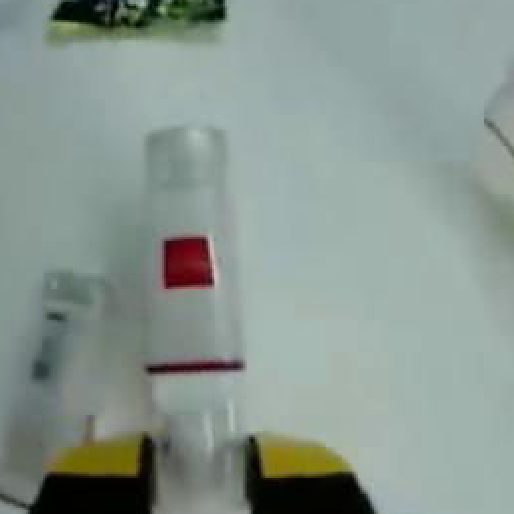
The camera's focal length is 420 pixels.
1. How wide should I open the fingers to get around the tall frosted white squeeze tube at x=192, y=281? [centimetres]
A grasp on the tall frosted white squeeze tube at x=192, y=281 requires a jaw opening of about 2.5 centimetres.
2. What's the camera depth reading for the tall frosted white squeeze tube at x=192, y=281? [centimetres]
From where the picture was taken, the tall frosted white squeeze tube at x=192, y=281 is about 11.3 centimetres away.
